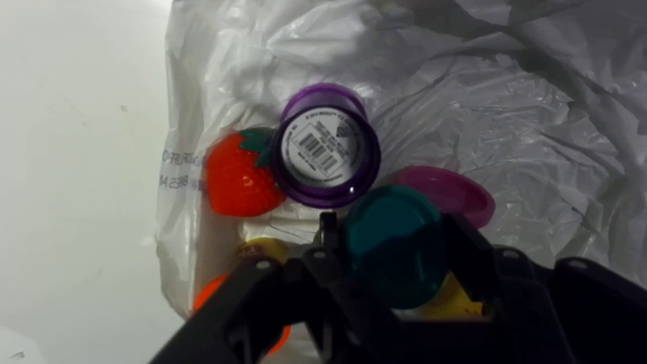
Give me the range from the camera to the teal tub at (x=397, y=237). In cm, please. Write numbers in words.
fifteen centimetres
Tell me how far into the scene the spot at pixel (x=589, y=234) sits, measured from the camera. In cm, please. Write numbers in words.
twenty-two centimetres
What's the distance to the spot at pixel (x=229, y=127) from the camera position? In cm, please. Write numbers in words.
nineteen centimetres
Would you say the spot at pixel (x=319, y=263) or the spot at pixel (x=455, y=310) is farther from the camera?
the spot at pixel (x=455, y=310)
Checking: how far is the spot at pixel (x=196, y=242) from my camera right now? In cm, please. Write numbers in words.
twenty centimetres
